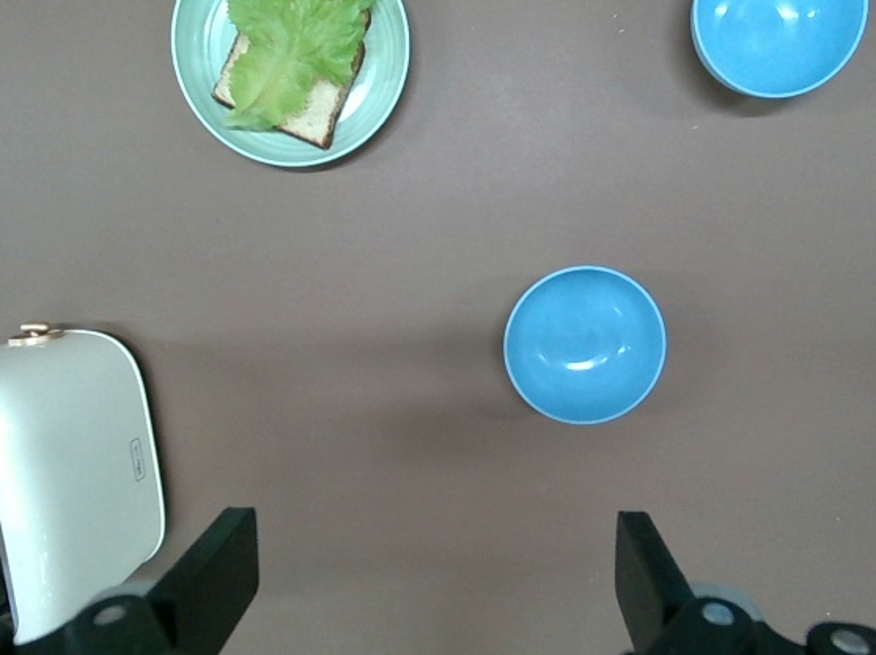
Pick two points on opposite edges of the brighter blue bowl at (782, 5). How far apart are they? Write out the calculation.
Actual span ≈ 13.4 cm
Edges: (692, 7), (868, 7)
Apparent span = 868 - 692 = 176 px
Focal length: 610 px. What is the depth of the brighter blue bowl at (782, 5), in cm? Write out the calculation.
Distance from the camera = focal length * actual span / apparent span = 610 * 13.4 / 176 = 46.4 cm
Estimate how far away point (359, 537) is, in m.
0.59
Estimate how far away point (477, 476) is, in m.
0.58
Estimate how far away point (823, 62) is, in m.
0.49
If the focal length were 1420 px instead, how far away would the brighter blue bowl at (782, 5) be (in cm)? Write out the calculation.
Distance from the camera = focal length * actual span / apparent span = 1420 * 13.4 / 176 = 108.1 cm
